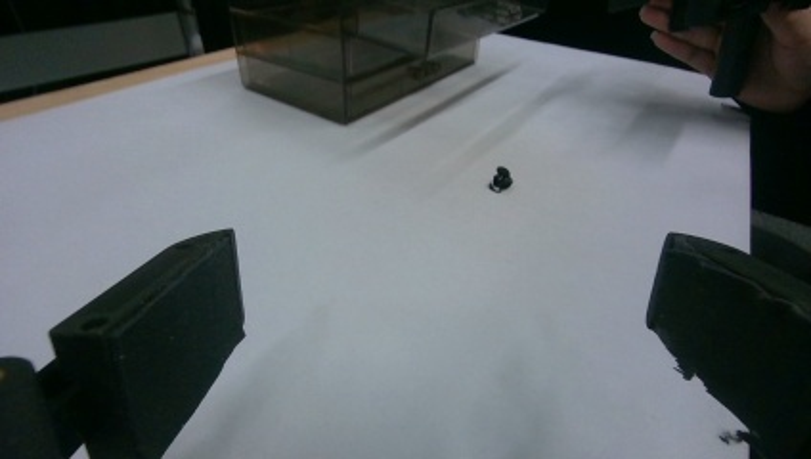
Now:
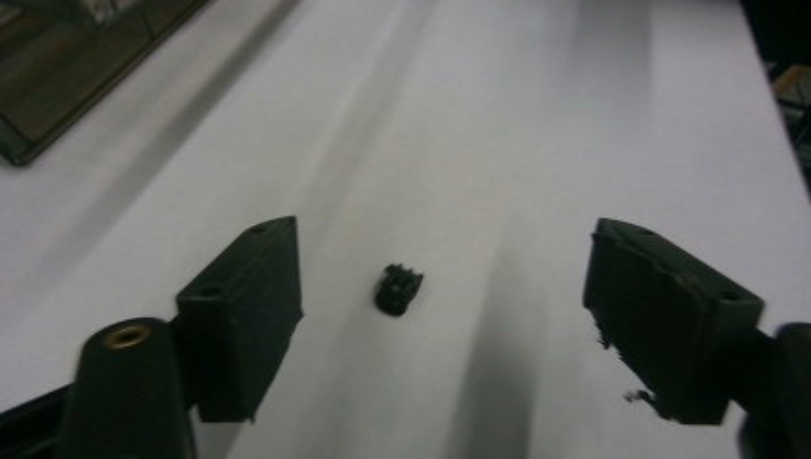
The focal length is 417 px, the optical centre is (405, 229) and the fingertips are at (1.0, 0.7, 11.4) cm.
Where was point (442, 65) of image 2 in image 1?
[545, 122]
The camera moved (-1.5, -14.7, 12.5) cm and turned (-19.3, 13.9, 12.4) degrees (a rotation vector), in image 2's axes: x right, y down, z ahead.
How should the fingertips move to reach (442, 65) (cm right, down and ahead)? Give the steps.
Match in image 1: (545, 122)
Lens distortion: small
With the camera's turn undone = (545, 122) rotated by (19.3, -13.9, -12.4) degrees = (408, -60)
Disparity in y = -60 - 65 = -125 px
Pixels from centre = -60 - 229 = -289 px
Depth = (focal length * move down - pixels from centre * move ahead) / disparity = (417 * (-14.7) - (-289) * 12.5) / (-125) = (-6129.9 - (-3612.5)) / (-125) = -2517.4 / (-125) = 20.1 cm
Right of the camera = (x - centre x) * depth / focal length = (442 - 405) * 20.1 / 417 = 1.8 cm
Down from the camera = (y - centre y) * depth / focal length = (65 - 229) * 20.1 / 417 = -7.9 cm
From the fingertips = (right, down, depth) - fingertips = (1.8, -7.9, 20.1) - (1.0, 0.7, 11.4) = (0.8, -8.6, 8.7) cm
Is that point where the fingertips would close? no
